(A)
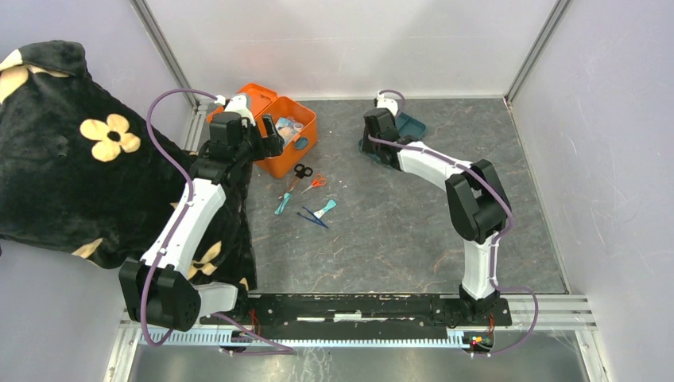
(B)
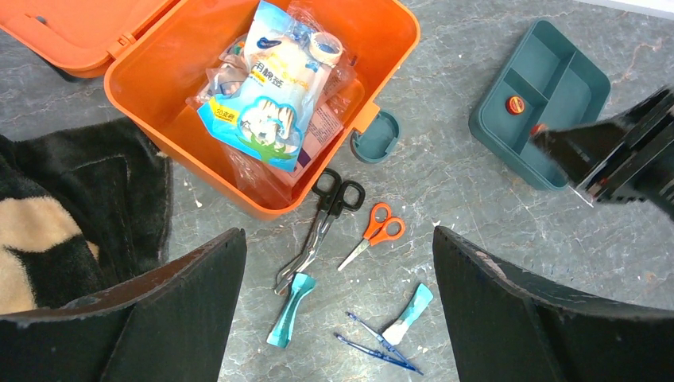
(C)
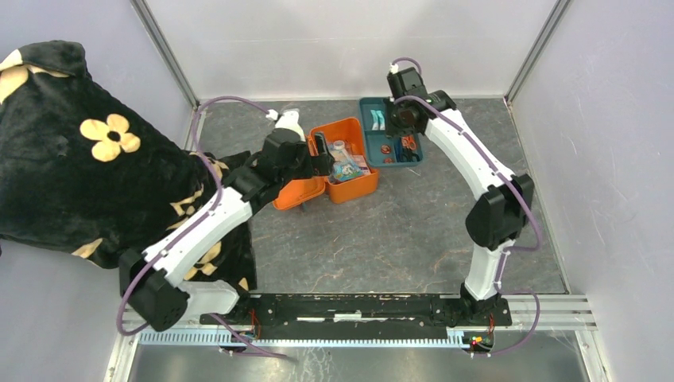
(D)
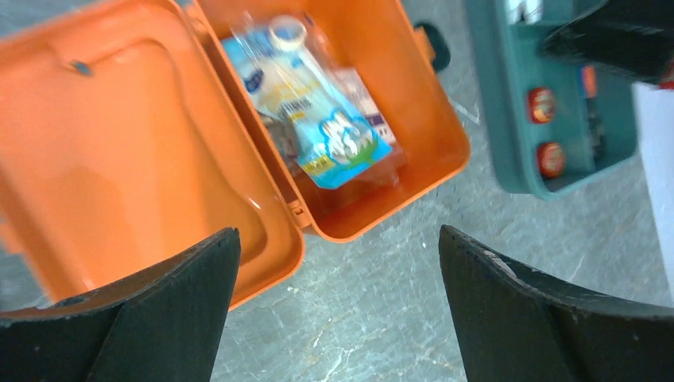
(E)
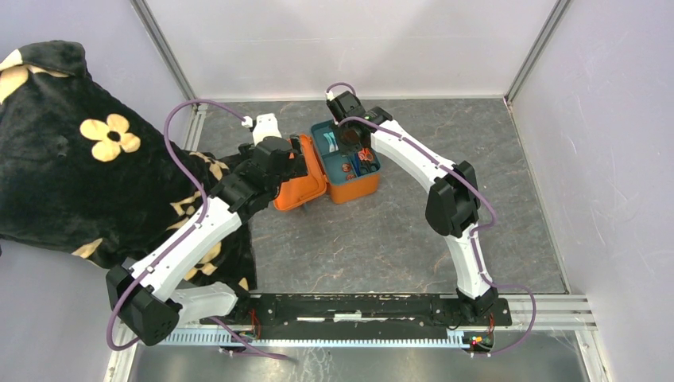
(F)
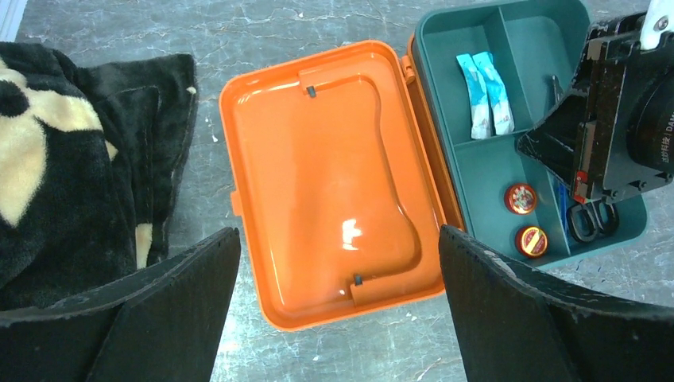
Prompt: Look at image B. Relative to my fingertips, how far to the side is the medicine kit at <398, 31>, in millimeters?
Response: 54 mm to the right.

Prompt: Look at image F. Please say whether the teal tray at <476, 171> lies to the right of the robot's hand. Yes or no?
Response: Yes.

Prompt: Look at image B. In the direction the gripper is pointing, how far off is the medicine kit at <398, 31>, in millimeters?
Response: 233 mm.

